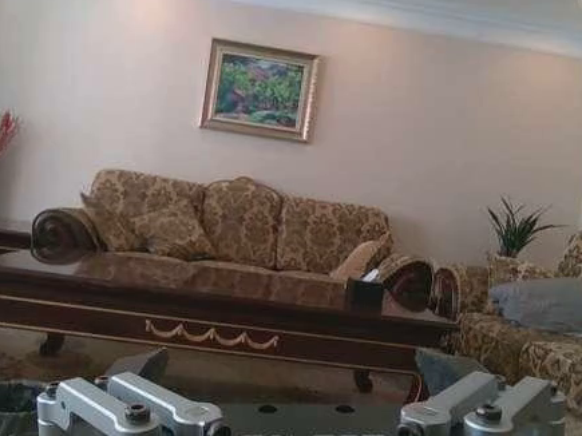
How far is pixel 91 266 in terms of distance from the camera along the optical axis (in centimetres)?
193.7

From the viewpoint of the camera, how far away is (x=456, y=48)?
13.052 ft

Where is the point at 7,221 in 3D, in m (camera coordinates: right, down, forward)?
(-1.837, 0.021, 3.298)

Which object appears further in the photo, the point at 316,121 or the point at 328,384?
the point at 316,121

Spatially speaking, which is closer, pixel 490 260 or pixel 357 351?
pixel 357 351

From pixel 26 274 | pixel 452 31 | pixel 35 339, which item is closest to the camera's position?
pixel 26 274

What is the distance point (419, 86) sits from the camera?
155.57 inches

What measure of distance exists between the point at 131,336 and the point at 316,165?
2404mm

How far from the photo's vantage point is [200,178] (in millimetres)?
3796

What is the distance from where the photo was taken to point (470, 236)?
4005mm

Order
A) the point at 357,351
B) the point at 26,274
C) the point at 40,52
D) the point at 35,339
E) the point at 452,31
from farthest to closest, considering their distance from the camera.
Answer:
the point at 452,31
the point at 40,52
the point at 35,339
the point at 357,351
the point at 26,274

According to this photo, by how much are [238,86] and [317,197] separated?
3.233ft

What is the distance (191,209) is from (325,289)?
4.962ft

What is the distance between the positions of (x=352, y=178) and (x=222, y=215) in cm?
103.5

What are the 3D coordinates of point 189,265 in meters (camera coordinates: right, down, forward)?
(-0.478, 0.223, 2.431)

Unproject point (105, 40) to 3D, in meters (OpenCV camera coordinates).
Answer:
(-1.321, -1.258, 3.696)

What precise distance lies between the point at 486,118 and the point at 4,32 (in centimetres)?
353.5

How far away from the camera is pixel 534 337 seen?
210.2cm

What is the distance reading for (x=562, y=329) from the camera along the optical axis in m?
2.248

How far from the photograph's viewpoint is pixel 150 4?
372.7 cm

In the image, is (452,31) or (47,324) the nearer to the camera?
(47,324)

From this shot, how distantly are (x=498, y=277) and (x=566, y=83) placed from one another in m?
2.215

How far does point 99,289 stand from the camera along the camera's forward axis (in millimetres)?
1696
